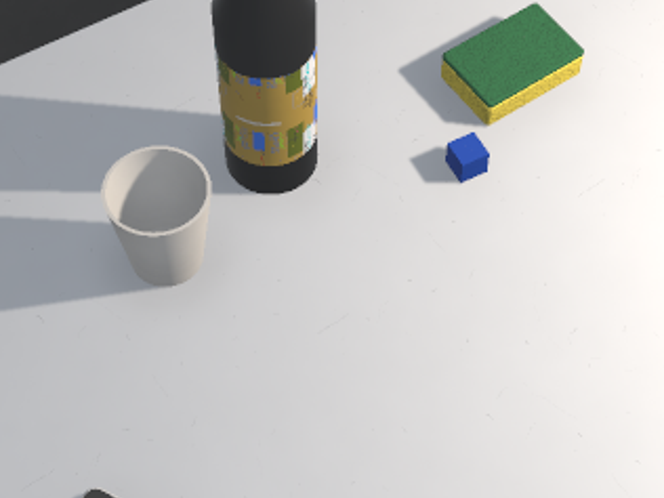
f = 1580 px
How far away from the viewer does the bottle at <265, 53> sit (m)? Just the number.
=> 1.1
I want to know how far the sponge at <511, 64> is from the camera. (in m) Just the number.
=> 1.3
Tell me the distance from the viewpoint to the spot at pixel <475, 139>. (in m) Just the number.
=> 1.3
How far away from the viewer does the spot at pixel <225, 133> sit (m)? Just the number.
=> 1.2
